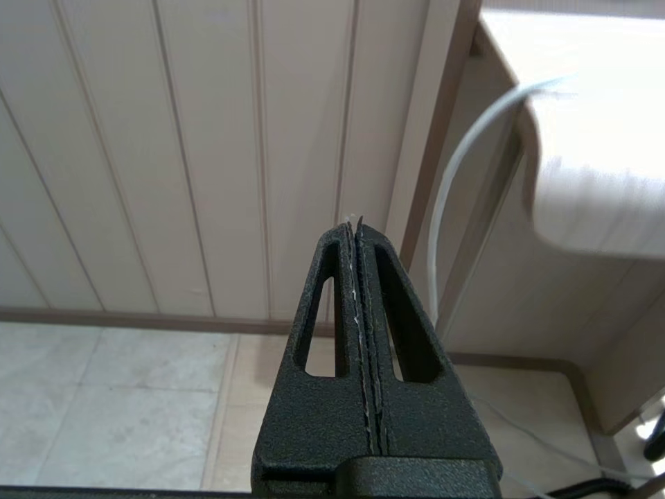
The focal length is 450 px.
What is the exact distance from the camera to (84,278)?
83.4 cm

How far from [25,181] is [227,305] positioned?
0.412 metres

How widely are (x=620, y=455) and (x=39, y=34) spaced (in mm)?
1123

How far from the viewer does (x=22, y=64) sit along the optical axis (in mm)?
557

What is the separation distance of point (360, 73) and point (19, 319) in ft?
2.799

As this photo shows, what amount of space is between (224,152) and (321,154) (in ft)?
0.470

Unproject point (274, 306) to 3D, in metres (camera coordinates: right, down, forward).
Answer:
(-0.119, 0.117, 0.906)

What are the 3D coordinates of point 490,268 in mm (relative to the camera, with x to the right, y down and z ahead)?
(261, 32, 755)

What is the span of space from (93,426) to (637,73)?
90.0cm

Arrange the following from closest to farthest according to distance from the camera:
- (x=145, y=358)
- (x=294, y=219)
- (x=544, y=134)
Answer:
(x=544, y=134) → (x=294, y=219) → (x=145, y=358)

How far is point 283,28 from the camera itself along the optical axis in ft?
1.773

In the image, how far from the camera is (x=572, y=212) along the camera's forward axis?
10.02 inches

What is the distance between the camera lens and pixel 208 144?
64.7cm

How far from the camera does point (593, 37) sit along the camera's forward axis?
35.0 centimetres

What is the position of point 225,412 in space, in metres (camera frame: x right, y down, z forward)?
(-0.200, 0.304, 0.818)

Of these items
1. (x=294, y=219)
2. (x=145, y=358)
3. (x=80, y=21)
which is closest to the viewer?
(x=80, y=21)

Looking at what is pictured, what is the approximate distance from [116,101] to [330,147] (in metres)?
0.301

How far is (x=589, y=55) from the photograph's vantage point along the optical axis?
12.64 inches

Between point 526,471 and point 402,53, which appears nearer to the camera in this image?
point 402,53

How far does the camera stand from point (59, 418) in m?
0.781

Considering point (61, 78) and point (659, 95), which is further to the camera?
point (61, 78)

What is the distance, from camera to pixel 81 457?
2.434 ft
